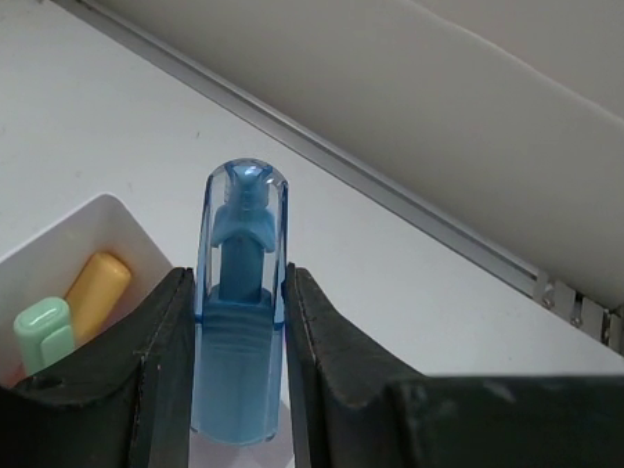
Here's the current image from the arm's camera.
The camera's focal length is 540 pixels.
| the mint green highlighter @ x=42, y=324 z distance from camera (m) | 0.212 |
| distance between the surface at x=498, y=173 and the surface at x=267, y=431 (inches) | 16.7 |
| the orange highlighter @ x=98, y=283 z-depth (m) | 0.264 |
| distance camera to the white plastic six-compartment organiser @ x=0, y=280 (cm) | 21.1 |
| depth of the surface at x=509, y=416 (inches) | 1.4 |
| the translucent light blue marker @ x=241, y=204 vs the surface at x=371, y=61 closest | translucent light blue marker @ x=241, y=204 |
